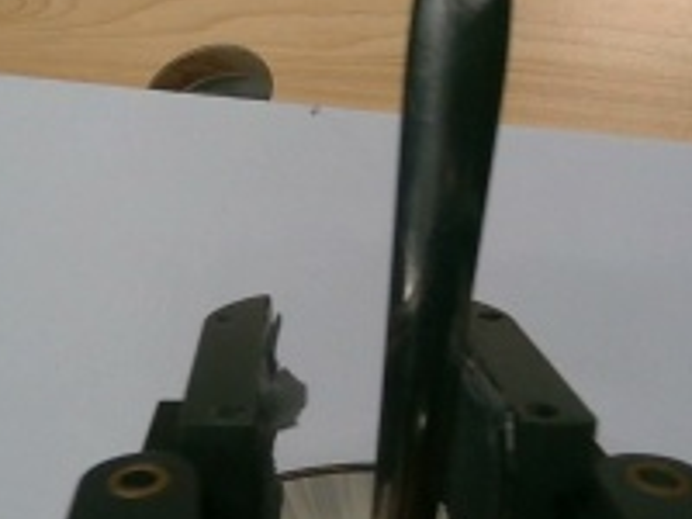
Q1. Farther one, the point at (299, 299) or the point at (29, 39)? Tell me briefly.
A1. Farther: the point at (29, 39)

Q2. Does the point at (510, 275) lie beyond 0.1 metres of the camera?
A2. yes

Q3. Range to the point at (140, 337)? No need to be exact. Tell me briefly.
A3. Close to 0.21 metres.

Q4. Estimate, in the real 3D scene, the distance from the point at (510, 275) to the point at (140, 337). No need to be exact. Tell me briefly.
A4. Straight line: 0.10 metres.

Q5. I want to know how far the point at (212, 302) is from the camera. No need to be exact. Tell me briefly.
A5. Roughly 0.21 metres from the viewpoint.

